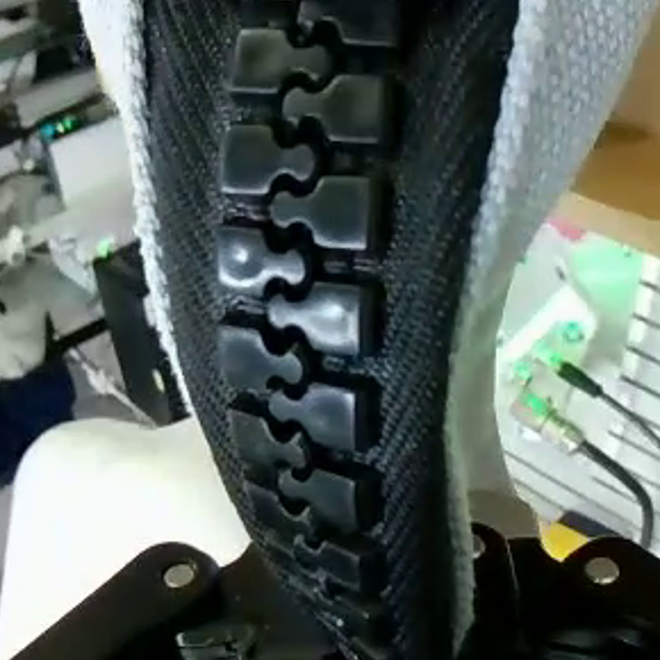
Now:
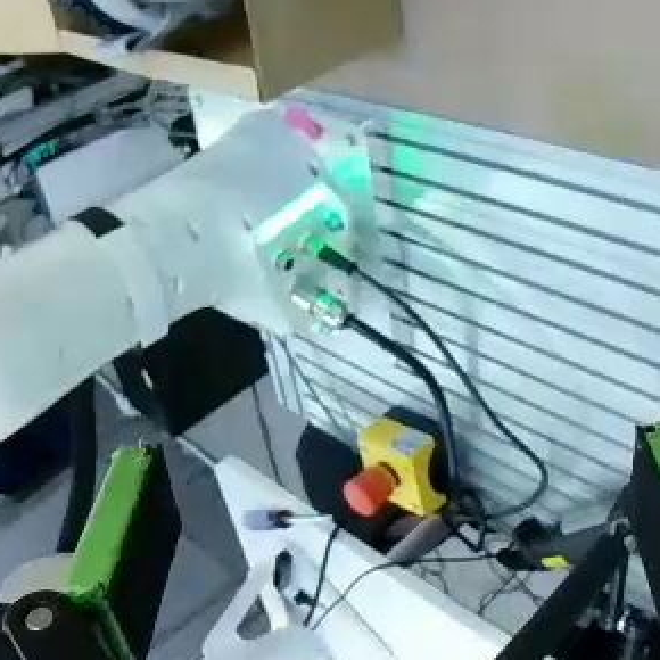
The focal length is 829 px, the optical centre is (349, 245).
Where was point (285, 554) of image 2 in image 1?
hidden
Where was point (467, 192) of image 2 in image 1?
out of view
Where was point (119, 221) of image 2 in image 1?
hidden
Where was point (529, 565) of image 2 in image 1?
out of view
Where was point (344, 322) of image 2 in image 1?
[579, 445]
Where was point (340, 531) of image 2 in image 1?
hidden
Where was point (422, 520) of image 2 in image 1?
hidden
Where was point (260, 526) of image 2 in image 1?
hidden
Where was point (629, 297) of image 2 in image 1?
out of view
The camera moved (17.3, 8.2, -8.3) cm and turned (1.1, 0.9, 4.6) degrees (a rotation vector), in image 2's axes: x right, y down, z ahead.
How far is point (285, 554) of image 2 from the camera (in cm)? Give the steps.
In image 1: hidden, so can't triangulate
Depth by eye: about 83.8 cm
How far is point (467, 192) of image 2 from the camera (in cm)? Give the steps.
In image 1: out of view, so can't triangulate
Depth by eye: about 59.8 cm
